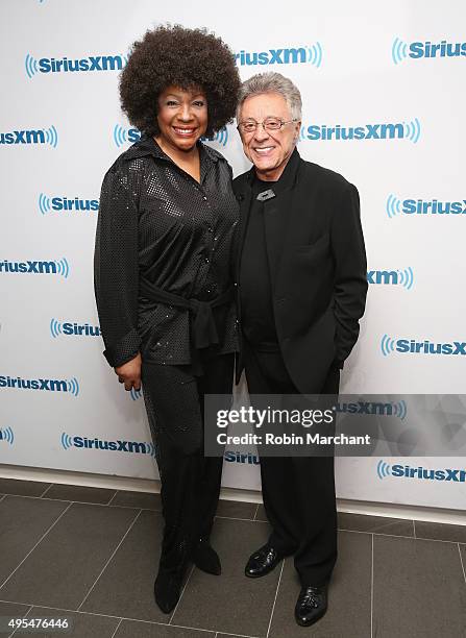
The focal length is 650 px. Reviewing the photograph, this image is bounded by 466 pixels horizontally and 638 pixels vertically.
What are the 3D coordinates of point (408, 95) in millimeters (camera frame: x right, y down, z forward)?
(572, -731, 2129)

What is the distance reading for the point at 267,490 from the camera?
7.56 ft

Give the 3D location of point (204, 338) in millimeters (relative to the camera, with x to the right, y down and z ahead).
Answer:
(-84, 58, 1951)

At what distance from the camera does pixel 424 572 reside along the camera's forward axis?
2273 millimetres

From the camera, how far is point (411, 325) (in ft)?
7.73

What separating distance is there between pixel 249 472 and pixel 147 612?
0.74 metres

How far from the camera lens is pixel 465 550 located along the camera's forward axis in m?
2.38

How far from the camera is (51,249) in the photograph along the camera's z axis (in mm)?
2576

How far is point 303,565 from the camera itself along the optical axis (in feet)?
7.01

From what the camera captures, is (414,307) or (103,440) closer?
(414,307)

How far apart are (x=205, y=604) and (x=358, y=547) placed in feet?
2.03

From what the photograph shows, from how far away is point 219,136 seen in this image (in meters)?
2.32

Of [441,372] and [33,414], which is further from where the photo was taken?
[33,414]

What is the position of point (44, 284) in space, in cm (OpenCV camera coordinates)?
(-76, -14, 263)

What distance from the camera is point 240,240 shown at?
193cm

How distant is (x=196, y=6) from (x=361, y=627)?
2.09 meters

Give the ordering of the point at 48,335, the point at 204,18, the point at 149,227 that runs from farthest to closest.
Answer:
the point at 48,335 → the point at 204,18 → the point at 149,227

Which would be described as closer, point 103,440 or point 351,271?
point 351,271

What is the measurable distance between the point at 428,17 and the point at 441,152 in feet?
1.38

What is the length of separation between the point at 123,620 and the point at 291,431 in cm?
81

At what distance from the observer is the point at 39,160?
247 cm

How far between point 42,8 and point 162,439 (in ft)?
5.16

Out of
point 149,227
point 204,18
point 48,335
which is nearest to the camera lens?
point 149,227
